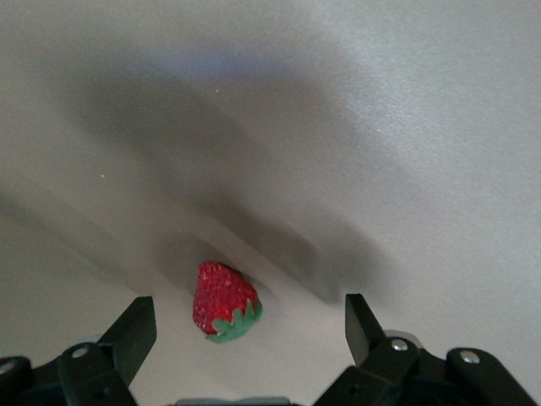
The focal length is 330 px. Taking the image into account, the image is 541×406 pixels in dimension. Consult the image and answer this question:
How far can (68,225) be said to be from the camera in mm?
157

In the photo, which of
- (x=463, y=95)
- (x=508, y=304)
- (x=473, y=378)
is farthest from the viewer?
(x=508, y=304)

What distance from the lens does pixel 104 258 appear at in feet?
0.528

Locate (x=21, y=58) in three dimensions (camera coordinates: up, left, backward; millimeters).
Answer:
(61, 104, -135)

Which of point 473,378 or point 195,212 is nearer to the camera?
point 473,378

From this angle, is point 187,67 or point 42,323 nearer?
point 187,67

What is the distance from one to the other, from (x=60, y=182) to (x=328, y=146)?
4.86 inches

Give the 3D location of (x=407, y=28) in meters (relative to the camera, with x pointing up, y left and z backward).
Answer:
(0.067, -0.051, -0.123)

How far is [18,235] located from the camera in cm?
16.0

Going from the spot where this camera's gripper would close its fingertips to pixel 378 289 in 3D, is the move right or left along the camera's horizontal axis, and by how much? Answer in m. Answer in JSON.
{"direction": "right", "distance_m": 0.062}

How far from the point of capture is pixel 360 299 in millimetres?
145

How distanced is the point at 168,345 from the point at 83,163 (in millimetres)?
103

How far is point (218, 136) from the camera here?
140mm

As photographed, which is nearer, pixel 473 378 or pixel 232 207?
pixel 473 378

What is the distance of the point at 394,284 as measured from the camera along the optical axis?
0.511 feet

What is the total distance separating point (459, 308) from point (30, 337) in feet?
0.742

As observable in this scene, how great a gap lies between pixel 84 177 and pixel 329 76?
117 mm

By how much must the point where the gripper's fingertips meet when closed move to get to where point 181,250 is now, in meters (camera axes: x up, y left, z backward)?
(0.037, 0.033, 0.006)

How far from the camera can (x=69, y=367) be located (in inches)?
3.70

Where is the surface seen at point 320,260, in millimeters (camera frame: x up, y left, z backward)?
(-26, -23, -154)

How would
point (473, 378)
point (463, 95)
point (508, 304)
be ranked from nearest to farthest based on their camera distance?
point (473, 378)
point (463, 95)
point (508, 304)

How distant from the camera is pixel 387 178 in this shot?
141mm

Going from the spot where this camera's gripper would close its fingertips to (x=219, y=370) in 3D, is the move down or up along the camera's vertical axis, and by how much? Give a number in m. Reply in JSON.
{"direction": "down", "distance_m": 0.031}

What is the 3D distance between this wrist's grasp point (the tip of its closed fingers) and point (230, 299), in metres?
0.024

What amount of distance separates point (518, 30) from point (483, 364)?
0.119m

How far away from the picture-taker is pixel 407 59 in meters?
0.127

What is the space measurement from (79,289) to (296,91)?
0.478 feet
